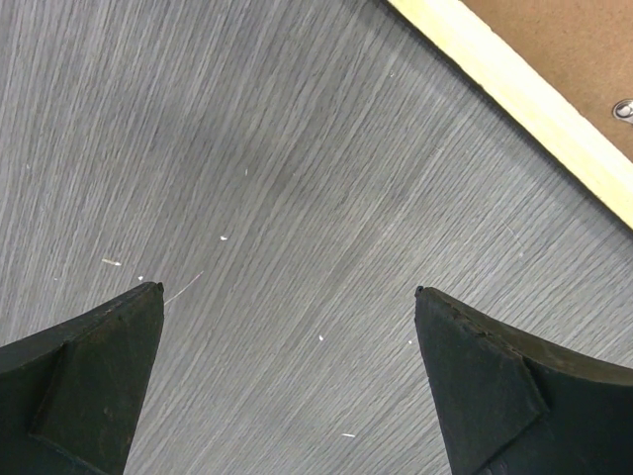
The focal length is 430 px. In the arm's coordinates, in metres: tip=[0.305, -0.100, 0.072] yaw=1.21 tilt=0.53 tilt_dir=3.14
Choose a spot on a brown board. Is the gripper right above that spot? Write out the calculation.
Brown board: at (617, 49)
Going straight down, the gripper lands at: (314, 233)
Offset right in the image: about 0.107 m
Offset up in the image: about 0.080 m
Image right, in the arm's axes = (cos(yaw), sin(yaw)) = (cos(1.21), sin(1.21)) = (0.353, 0.936)
Image up, in the arm's axes = (-sin(yaw), cos(yaw)) = (-0.936, 0.353)
Move = offset right * image right + offset up * image up = 0.107 * (0.353, 0.936) + 0.080 * (-0.936, 0.353) = (-0.037, 0.128) m
Goal = tip + move = (0.305, -0.100) + (-0.037, 0.128) = (0.268, 0.028) m
Distance to move = sqrt((-0.037)^2 + 0.128^2) = 0.133 m
Lined up (within 0.02 m)? 0.133 >= 0.02, so no
